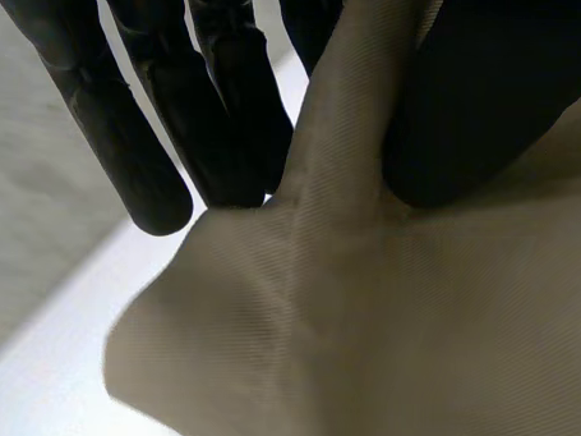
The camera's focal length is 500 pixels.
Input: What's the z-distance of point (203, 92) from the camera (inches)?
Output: 5.1 in
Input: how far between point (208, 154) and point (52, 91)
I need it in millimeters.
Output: 515 mm
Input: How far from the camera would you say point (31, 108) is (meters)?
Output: 0.550 m
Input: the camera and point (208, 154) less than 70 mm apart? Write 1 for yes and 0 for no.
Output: 0
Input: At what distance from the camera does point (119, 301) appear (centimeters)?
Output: 49.7 cm
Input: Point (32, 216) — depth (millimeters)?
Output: 550 mm
